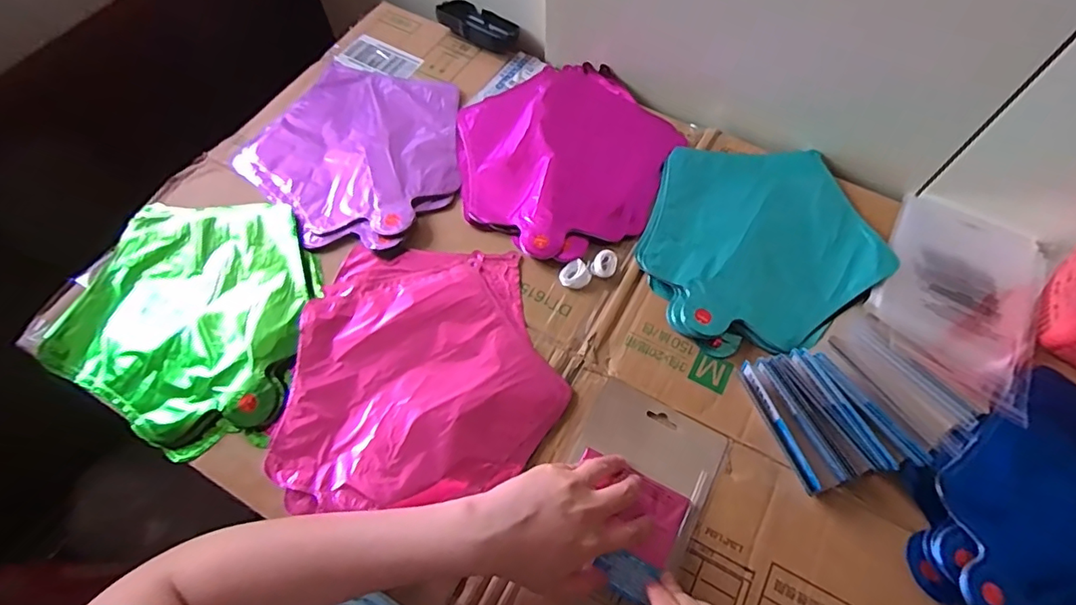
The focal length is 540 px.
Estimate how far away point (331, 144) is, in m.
0.589
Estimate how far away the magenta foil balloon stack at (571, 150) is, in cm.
59.1
